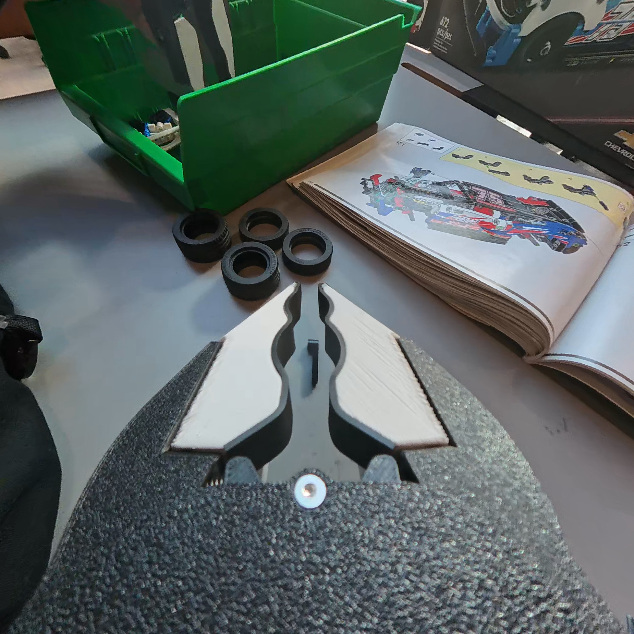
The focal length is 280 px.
Tell me how far into the scene the spot at pixel (319, 236) sits, measured from the camera.
A. 23.6 centimetres
B. 12.2 centimetres
A. 23.6 centimetres
Give the depth of the spot at pixel (474, 413) relative to the camera.
A. 27.7 centimetres
B. 17.7 centimetres
C. 7.2 centimetres
D. 11.3 centimetres
C. 7.2 centimetres
Tell me how far into the scene the spot at pixel (61, 59) sits, measured from the camera.
A. 118.1 centimetres
B. 24.4 centimetres
C. 53.7 centimetres
B. 24.4 centimetres
Compute the depth of the spot at pixel (549, 626) in camera coordinates.
A. 1.5 centimetres
B. 1.0 centimetres
C. 3.8 centimetres
D. 2.4 centimetres
C. 3.8 centimetres
Compute the depth of the spot at pixel (60, 445) in camera coordinates.
A. 8.9 centimetres
B. 16.0 centimetres
C. 28.5 centimetres
B. 16.0 centimetres
What's the distance to the spot at pixel (269, 47) from the camera position?
A. 79.8 centimetres
B. 17.8 centimetres
C. 37.6 centimetres
C. 37.6 centimetres
